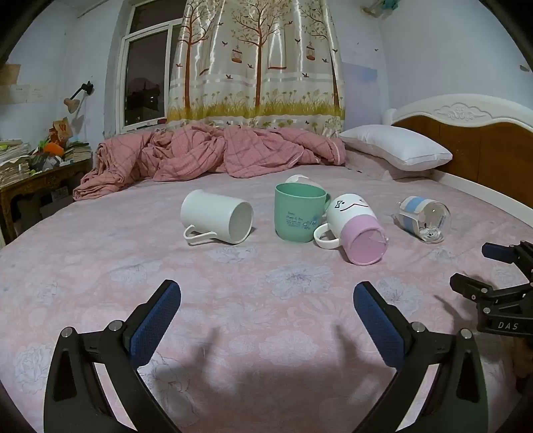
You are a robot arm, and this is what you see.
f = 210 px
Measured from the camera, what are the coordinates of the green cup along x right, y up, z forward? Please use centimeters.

[5.5, 2.8, 32.0]

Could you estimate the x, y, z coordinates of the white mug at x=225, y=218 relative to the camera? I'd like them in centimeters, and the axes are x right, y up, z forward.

[-6.3, 0.7, 31.3]

